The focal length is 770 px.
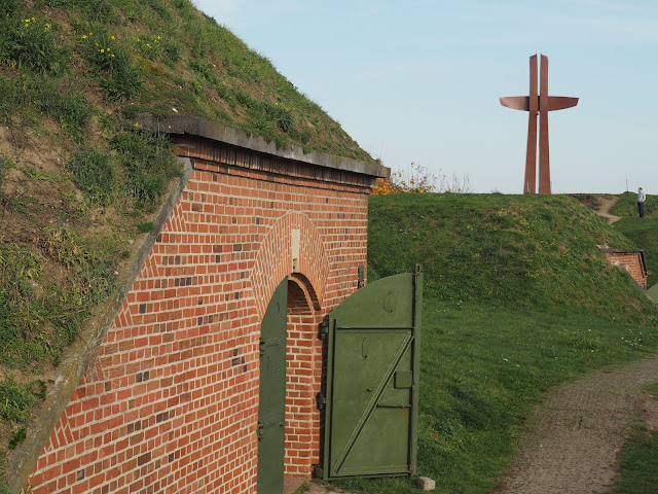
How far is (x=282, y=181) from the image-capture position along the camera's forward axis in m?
6.84

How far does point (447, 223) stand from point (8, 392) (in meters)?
22.0

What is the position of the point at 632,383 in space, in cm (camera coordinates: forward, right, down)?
(1423, 562, 252)

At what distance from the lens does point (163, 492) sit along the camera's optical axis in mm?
5070

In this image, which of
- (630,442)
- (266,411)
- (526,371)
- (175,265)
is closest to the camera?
(175,265)

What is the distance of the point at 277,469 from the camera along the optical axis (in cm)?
757

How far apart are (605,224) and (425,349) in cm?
1591

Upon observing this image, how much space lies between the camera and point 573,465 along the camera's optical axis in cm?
962

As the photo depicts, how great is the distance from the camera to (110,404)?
4406 mm

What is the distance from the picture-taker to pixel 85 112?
482 cm

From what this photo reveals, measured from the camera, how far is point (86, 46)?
17.4 feet

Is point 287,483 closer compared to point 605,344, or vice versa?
point 287,483

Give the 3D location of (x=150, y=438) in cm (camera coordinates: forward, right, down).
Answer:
(488, -113, 122)

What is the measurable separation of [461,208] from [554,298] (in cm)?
526

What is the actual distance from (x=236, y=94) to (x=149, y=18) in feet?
3.20

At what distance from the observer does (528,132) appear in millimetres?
33844

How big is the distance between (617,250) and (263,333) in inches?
835

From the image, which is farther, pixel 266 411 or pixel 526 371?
pixel 526 371

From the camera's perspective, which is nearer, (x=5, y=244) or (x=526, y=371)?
(x=5, y=244)

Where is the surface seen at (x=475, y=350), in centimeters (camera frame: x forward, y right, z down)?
(1559, 297, 209)

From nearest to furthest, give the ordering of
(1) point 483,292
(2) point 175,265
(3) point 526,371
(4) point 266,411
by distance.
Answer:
(2) point 175,265 < (4) point 266,411 < (3) point 526,371 < (1) point 483,292

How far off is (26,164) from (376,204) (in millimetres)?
23000

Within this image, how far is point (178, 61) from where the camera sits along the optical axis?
20.8 feet
